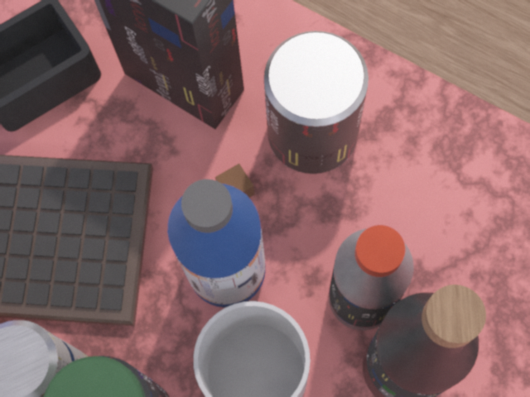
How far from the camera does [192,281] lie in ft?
2.07

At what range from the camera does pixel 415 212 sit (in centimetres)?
70.8

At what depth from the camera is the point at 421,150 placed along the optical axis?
723mm

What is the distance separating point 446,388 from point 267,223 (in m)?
0.23

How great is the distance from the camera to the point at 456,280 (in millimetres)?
690

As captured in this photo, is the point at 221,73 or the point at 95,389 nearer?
the point at 95,389

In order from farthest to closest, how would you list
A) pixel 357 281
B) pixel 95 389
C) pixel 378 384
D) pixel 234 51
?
pixel 234 51, pixel 378 384, pixel 357 281, pixel 95 389

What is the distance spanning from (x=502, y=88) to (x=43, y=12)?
944 mm

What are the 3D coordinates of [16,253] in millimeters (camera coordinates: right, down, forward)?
(-192, 43, 689)

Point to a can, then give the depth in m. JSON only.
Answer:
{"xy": [315, 100], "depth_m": 0.620}

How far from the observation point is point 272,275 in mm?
696

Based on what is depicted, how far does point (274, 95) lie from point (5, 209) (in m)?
0.24

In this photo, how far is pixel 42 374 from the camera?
0.54 metres

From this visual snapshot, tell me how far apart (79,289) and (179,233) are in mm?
153

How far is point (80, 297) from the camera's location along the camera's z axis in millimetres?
677

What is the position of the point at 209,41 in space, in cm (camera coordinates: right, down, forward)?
(-3.8, -10.7, 60.7)

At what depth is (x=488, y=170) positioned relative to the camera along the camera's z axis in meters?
0.72
